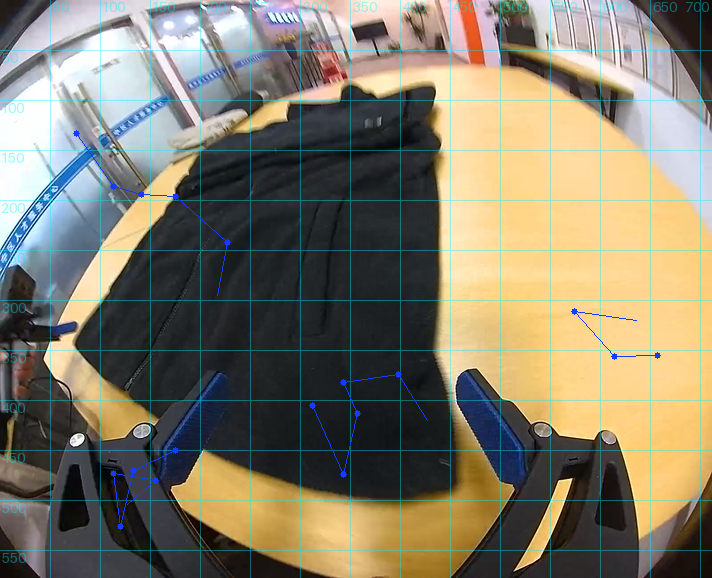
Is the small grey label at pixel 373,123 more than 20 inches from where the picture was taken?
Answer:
Nope
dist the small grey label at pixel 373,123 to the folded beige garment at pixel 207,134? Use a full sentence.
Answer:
Measured point to point, the small grey label at pixel 373,123 and the folded beige garment at pixel 207,134 are 27.4 inches apart.
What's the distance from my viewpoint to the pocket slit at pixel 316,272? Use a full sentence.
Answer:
The pocket slit at pixel 316,272 appears at a camera distance of 8.6 inches.
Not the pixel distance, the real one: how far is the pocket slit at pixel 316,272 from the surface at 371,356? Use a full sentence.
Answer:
The straight-line distance between the pocket slit at pixel 316,272 and the surface at 371,356 is 3.2 inches.
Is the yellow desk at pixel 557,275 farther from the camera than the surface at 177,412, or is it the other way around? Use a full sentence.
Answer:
Ranking the yellow desk at pixel 557,275 and the surface at 177,412 by depth, the farther comes out as the yellow desk at pixel 557,275.
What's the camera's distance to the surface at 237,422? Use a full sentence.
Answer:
In this image, the depth of the surface at 237,422 is roughly 6.7 inches.
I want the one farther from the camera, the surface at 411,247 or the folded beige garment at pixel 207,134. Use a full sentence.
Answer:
Between the surface at 411,247 and the folded beige garment at pixel 207,134, the greater distance from the camera belongs to the folded beige garment at pixel 207,134.
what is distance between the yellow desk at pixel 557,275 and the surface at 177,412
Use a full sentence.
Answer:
The distance separating the yellow desk at pixel 557,275 and the surface at 177,412 is roughly 9.7 inches.
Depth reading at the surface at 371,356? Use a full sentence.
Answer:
The range from the camera to the surface at 371,356 is 6.9 inches.
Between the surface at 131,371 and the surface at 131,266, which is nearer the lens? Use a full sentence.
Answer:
Between the surface at 131,371 and the surface at 131,266, the nearer to the camera turns out to be the surface at 131,371.
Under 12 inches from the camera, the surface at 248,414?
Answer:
Yep
